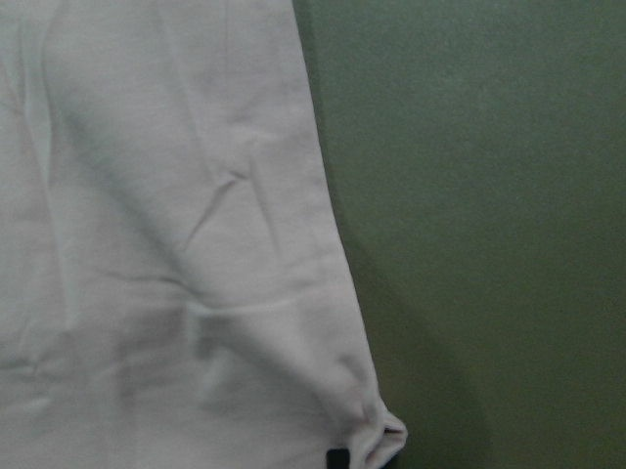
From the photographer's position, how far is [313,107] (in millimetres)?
158

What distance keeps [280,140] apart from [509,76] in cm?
7.8

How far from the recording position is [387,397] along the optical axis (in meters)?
0.154

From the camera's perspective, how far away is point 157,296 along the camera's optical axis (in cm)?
16.6

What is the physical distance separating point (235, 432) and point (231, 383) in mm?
18

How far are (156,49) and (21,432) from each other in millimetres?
156

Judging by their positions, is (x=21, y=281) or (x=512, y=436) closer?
(x=512, y=436)

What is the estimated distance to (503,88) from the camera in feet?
0.483

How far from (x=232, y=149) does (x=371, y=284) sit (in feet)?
0.225

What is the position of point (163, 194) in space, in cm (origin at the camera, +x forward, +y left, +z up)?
(16.6, 5.5, 1.4)

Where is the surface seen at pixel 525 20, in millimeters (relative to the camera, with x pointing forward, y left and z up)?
(146, -68, 69)

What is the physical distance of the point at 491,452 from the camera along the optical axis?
148mm

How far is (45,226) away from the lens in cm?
17.4

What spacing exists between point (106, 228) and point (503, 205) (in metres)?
0.142

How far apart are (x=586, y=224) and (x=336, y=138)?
0.085 meters

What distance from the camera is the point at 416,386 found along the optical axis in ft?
0.500

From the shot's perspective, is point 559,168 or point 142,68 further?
point 142,68

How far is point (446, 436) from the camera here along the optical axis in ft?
0.495

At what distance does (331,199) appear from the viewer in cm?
15.7

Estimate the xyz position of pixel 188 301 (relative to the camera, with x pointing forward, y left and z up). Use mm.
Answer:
(163, 45, -25)
